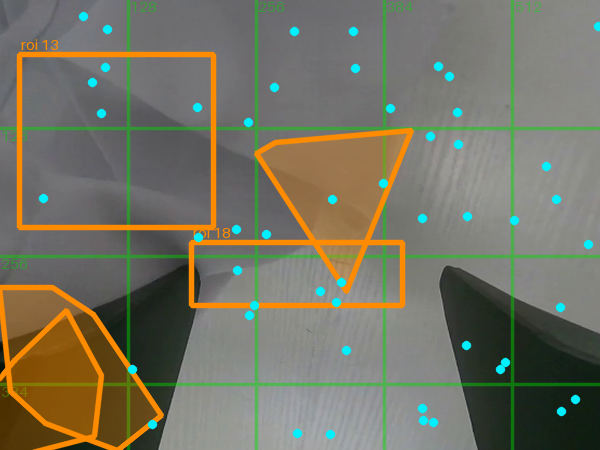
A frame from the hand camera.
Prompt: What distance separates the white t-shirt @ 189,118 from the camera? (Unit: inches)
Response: About 7.3 in from the camera.

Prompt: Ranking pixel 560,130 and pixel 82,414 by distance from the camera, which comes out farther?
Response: It's pixel 560,130.

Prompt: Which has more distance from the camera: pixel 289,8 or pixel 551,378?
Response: I'd go with pixel 289,8.

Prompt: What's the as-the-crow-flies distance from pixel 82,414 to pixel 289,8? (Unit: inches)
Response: Best guess: 6.6 in.

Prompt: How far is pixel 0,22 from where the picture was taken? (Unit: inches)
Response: 7.5 in from the camera.

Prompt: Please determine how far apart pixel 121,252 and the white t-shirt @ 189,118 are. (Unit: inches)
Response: That's roughly 2.5 in.

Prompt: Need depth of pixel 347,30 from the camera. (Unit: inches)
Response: I'd estimate 7.3 in.

